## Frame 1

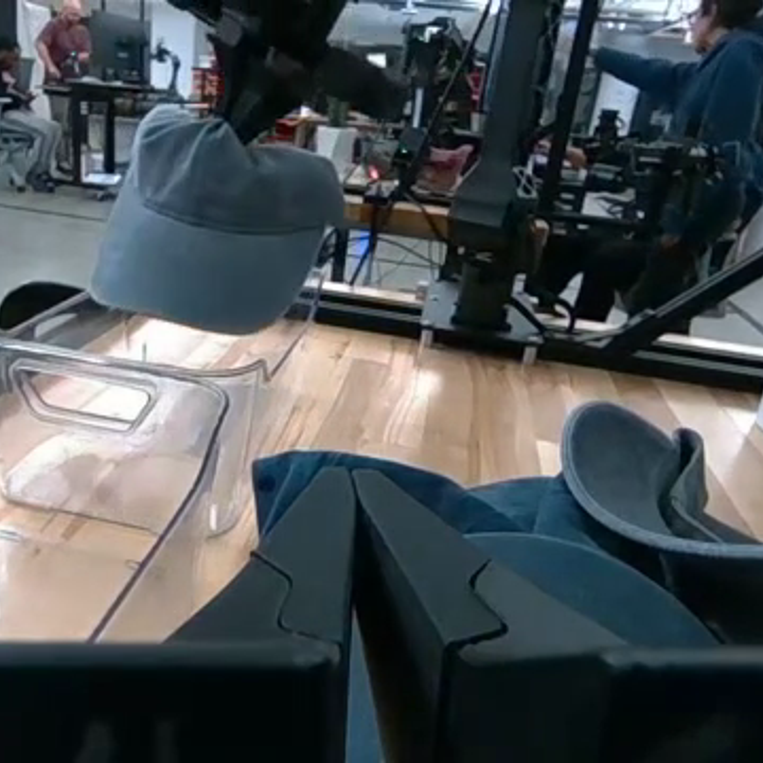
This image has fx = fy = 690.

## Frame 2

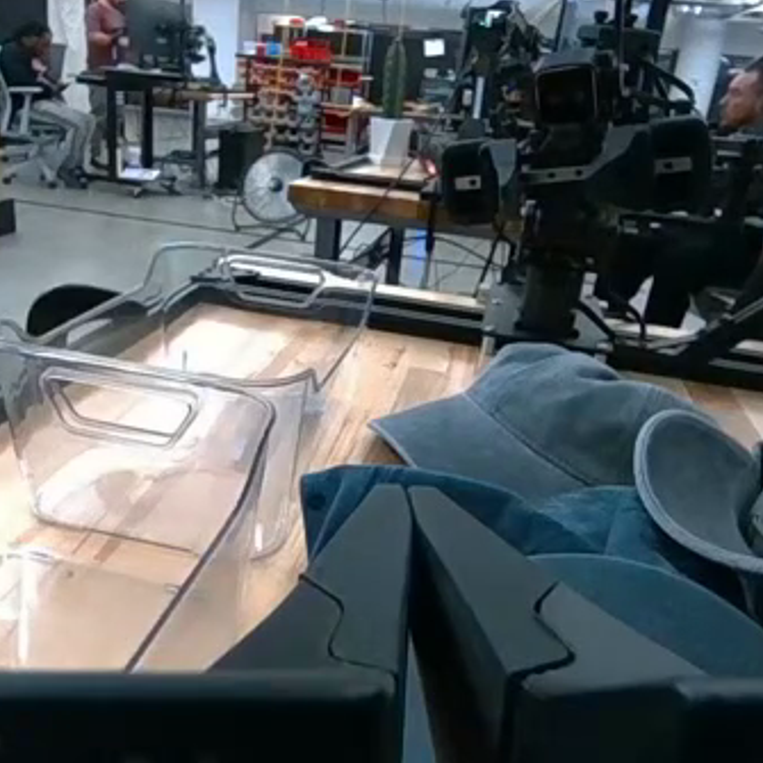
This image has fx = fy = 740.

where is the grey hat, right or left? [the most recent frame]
right

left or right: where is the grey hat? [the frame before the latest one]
left

